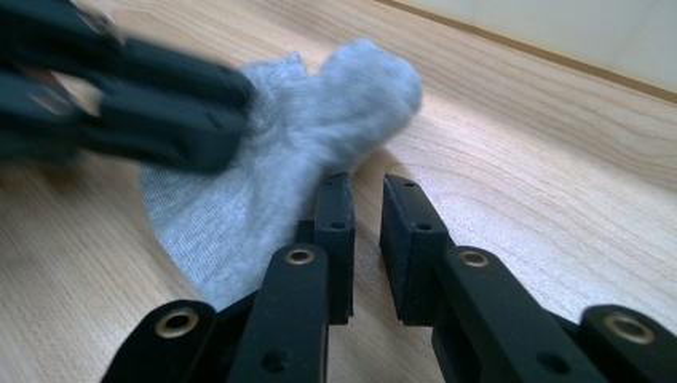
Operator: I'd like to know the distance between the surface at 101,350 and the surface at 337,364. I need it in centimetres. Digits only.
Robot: 7.6
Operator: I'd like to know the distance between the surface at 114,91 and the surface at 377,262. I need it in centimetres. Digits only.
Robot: 9.1
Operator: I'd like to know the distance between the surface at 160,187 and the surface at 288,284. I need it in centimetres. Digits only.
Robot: 6.9
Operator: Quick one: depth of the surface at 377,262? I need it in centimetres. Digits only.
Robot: 11.2
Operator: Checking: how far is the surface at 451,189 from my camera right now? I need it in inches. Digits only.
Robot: 4.8
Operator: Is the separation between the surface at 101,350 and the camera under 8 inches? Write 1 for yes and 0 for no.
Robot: 1
